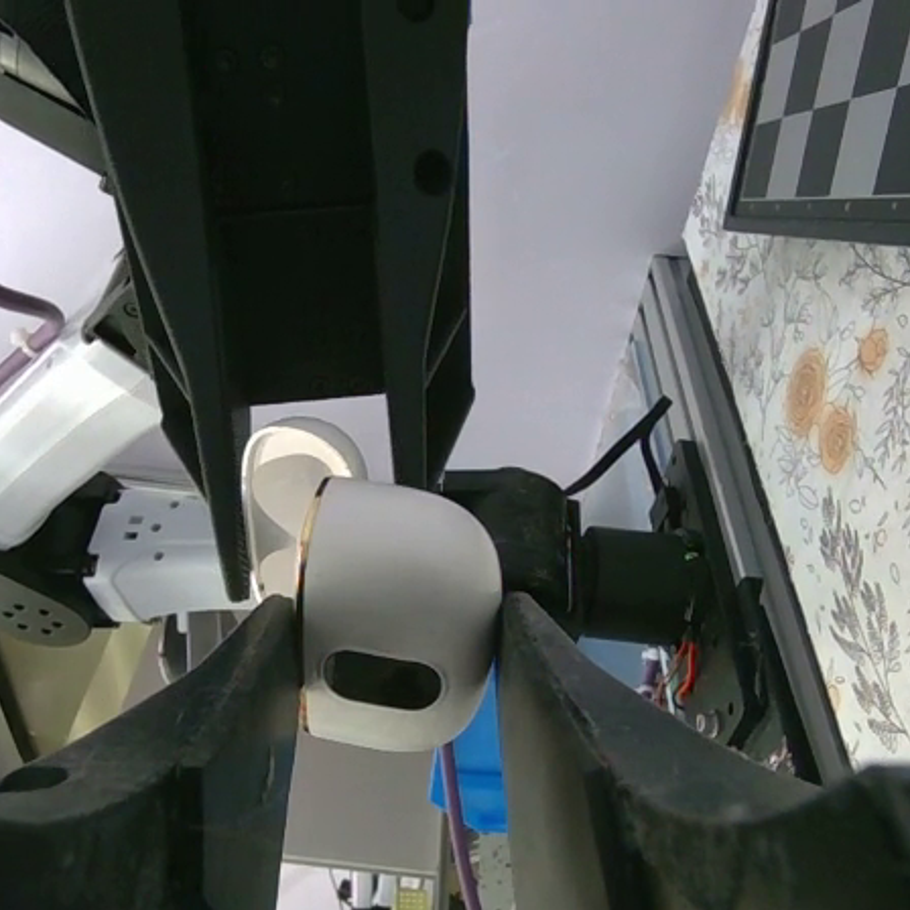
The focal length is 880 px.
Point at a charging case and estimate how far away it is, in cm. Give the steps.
Location: (397, 553)
Endpoints: (399, 488), (399, 750)
Span in the image = 750 - 488 = 262 px
True span ~ 4.1 cm
Depth = focal length * true span / span in the image = 880 * 4.1 / 262 = 13.8 cm
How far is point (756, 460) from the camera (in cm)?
43.6
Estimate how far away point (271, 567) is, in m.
0.19
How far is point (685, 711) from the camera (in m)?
0.47
